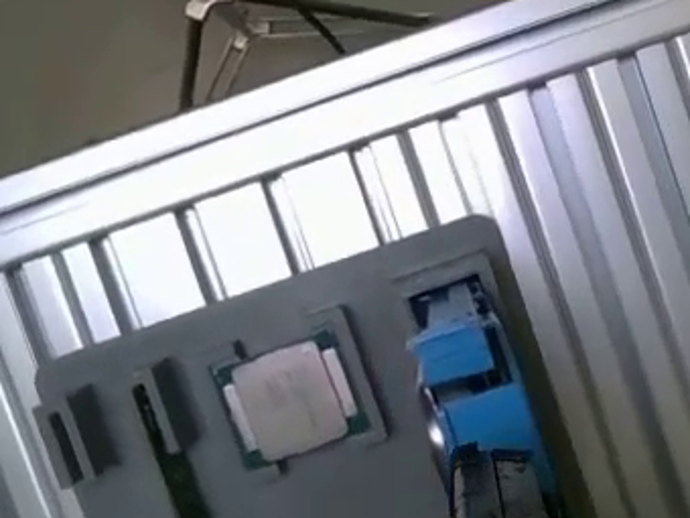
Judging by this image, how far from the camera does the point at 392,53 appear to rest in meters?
0.336

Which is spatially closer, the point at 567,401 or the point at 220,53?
the point at 567,401

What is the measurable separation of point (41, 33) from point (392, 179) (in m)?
1.014

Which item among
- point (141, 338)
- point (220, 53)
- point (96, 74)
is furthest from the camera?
point (96, 74)

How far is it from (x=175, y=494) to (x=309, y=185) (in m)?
0.135

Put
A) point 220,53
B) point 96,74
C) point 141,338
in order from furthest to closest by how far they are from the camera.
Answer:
point 96,74
point 220,53
point 141,338

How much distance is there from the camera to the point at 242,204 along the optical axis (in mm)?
345

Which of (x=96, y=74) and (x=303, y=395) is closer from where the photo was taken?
(x=303, y=395)

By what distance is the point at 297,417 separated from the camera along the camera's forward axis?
326 mm

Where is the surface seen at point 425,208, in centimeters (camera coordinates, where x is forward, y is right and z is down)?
(33.8, 3.4, -2.1)

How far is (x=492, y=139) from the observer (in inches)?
13.13

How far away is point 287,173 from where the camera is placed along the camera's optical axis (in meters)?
0.343

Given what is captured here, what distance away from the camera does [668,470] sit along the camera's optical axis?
332 millimetres

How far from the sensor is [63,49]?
119.4 cm

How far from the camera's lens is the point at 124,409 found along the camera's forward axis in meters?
0.345

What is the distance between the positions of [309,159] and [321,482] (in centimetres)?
13.5

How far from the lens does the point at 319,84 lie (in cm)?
34.0

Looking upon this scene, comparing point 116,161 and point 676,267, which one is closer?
point 676,267

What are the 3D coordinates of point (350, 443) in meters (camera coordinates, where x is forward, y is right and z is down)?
(0.338, 0.003, 0.077)

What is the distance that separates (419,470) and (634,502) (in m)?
0.093

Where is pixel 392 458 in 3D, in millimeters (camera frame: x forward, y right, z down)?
(337, 20, 83)

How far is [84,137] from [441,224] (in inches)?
38.28

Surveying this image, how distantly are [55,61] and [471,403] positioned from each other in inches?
45.30
